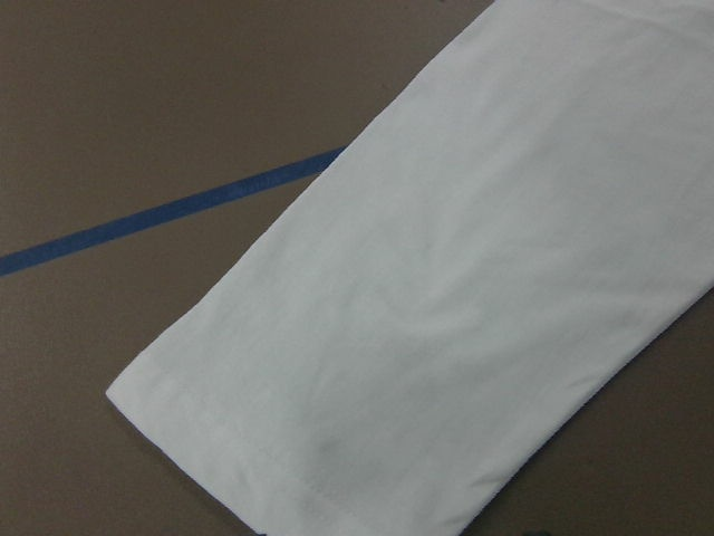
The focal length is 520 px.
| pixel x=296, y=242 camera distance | 0.224 metres |
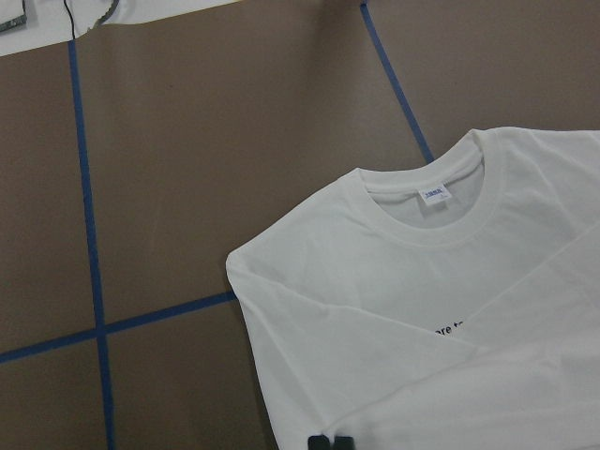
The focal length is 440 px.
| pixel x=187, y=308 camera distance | 0.458 metres |
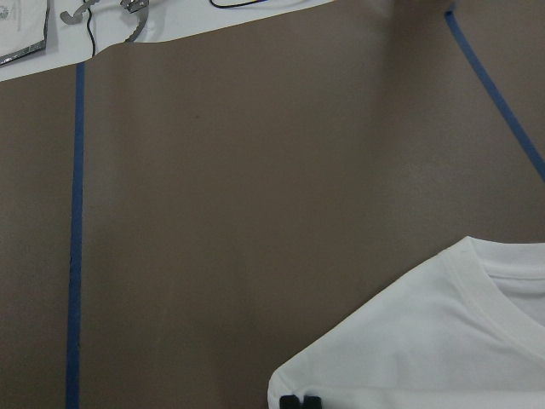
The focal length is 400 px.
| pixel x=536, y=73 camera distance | 0.372 metres |
